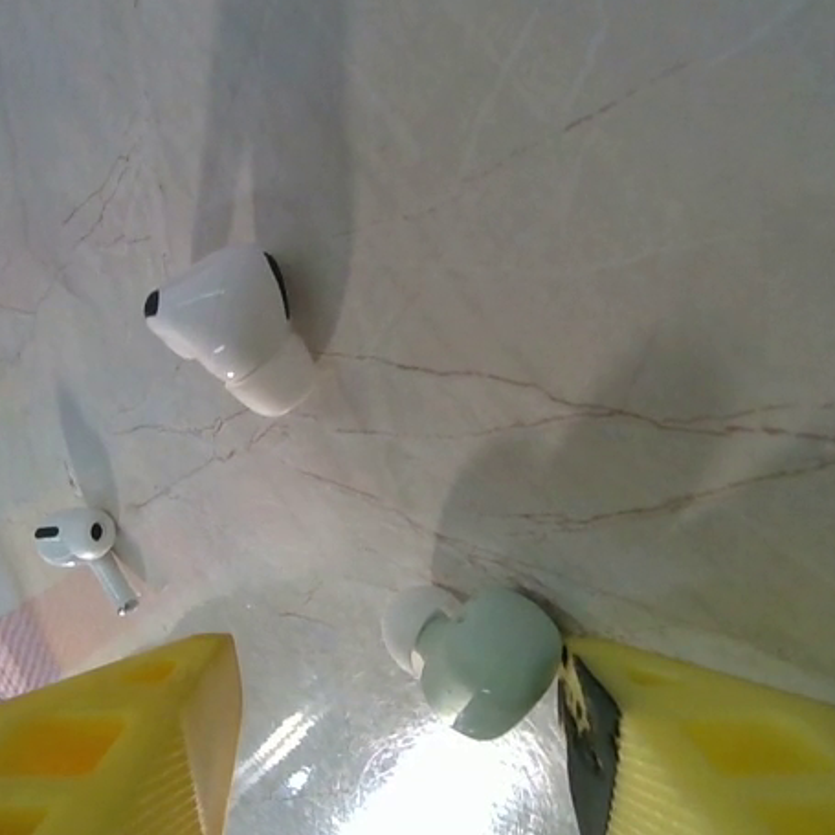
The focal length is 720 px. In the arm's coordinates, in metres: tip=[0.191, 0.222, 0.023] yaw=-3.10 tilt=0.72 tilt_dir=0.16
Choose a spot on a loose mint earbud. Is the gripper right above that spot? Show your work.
Loose mint earbud: pixel (492, 663)
Going straight down, the gripper lands at: (422, 648)
Offset right in the image ≈ 0.011 m
Offset up in the image ≈ 0.007 m, after correcting for the viewing angle (in raw pixels, the point is below the landing spot)
Image right, in the arm's axes = (cos(yaw), sin(yaw)) = (cos(-3.10), sin(-3.10)) = (-0.999, -0.042)
Image up, in the arm's axes = (-sin(yaw), cos(yaw)) = (0.042, -0.999)
Move = offset right * image right + offset up * image up = 0.011 * (-0.999, -0.042) + 0.007 * (0.042, -0.999) = (-0.011, -0.007) m
New position = tip + move = (0.191, 0.222) + (-0.011, -0.007) = (0.180, 0.215) m
Length of the move = sqrt((-0.011)^2 + (-0.007)^2) = 0.013 m
Lined up (within 0.02 m)? 0.013 < 0.02, so yes
